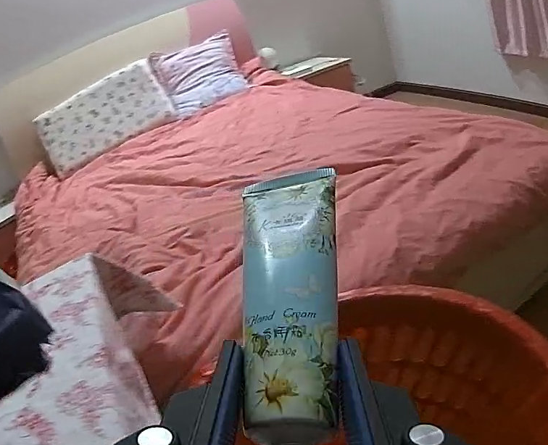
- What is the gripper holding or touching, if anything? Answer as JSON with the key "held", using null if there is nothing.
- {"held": "hand cream tube"}
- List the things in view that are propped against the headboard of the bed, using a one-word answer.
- Pillows
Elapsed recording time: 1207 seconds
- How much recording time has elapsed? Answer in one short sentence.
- The elapsed recording time is 1207 seconds.
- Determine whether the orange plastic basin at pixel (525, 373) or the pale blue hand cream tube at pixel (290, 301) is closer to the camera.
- The pale blue hand cream tube.
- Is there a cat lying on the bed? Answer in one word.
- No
